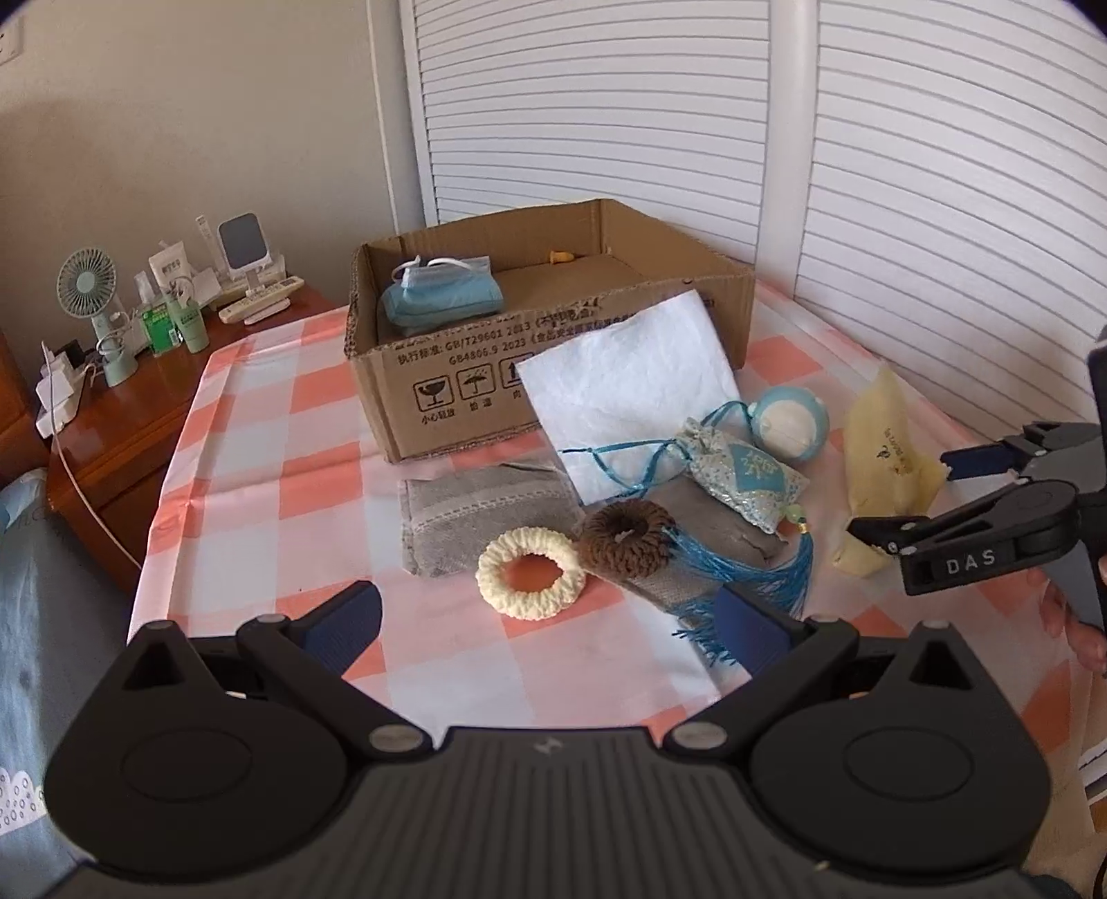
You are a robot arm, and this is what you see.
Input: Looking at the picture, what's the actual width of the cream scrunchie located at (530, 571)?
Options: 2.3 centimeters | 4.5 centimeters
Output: 4.5 centimeters
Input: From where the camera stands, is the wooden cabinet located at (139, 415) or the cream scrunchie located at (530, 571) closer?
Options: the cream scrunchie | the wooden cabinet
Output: the cream scrunchie
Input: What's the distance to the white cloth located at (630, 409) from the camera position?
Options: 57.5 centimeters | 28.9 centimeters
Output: 28.9 centimeters
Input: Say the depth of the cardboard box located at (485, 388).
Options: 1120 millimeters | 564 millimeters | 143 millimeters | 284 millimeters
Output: 284 millimeters
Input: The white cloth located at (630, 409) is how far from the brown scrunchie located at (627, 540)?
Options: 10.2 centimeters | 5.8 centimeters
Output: 10.2 centimeters
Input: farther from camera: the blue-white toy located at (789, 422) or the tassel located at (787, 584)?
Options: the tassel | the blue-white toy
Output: the blue-white toy
